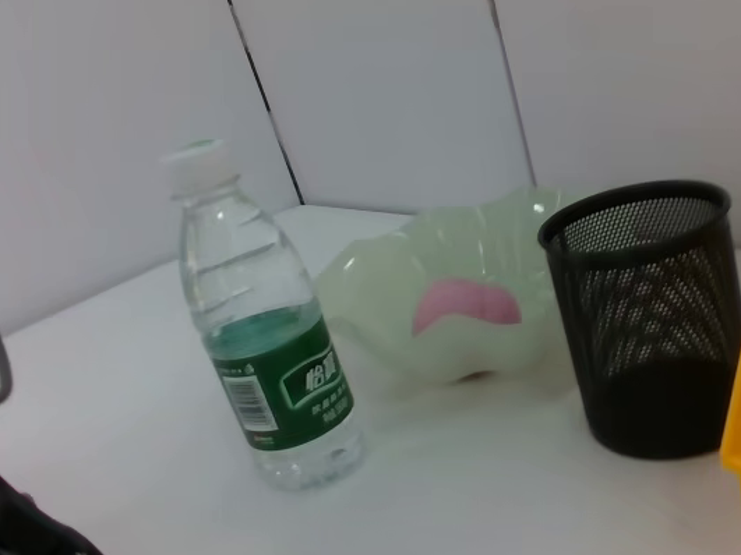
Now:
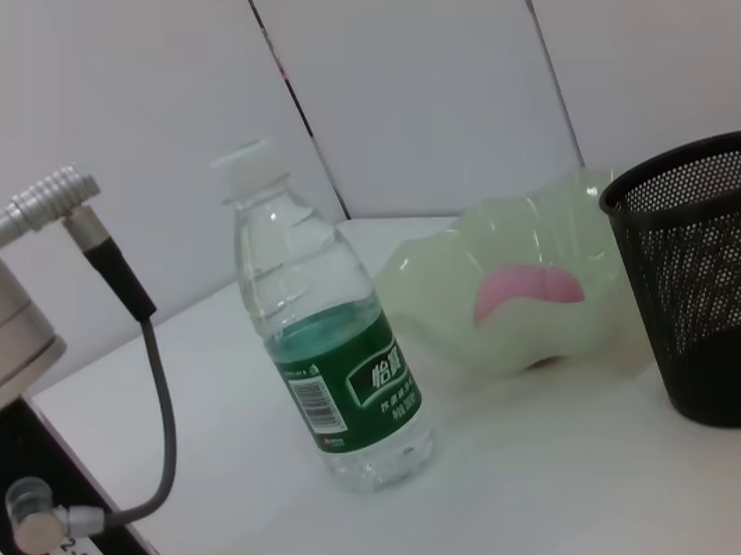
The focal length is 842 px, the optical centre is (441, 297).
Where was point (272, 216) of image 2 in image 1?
[220, 215]
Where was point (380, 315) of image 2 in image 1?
[319, 320]
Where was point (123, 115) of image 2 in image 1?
[80, 80]
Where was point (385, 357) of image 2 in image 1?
[321, 362]
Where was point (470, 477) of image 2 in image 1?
[393, 484]
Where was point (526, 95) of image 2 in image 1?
[486, 107]
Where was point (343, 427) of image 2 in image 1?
[274, 426]
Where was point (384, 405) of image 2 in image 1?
[315, 408]
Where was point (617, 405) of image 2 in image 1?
[539, 425]
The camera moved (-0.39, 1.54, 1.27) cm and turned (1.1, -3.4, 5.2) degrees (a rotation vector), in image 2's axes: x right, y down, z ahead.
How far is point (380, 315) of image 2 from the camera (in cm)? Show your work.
In image 1: (319, 320)
Lens distortion: small
Without the rotation = (319, 320) rotated by (-1.1, 3.4, -5.2) degrees = (373, 345)
Shift in y = 345 − 315 = 30 px
Pixels from centre = 345 − 297 = 48 px
Depth = (focal length × move down − pixels from centre × move ahead) / shift = (842 × 1.54 − 48 × 1.27) / 30 = (1296.68 − 60.96) / 30 = 1235.72 / 30 = 41.2 cm
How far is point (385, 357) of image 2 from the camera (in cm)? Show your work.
In image 1: (321, 362)
Lens distortion: small
Without the rotation = (321, 362) rotated by (-1.1, 3.4, -5.2) degrees = (378, 386)
Shift in y = 386 − 357 = 29 px
Pixels from centre = 386 − 297 = 89 px
Depth = (focal length × move down − pixels from centre × move ahead) / shift = (842 × 1.54 − 89 × 1.27) / 29 = (1296.68 − 113.03) / 29 = 1183.65 / 29 = 40.8 cm
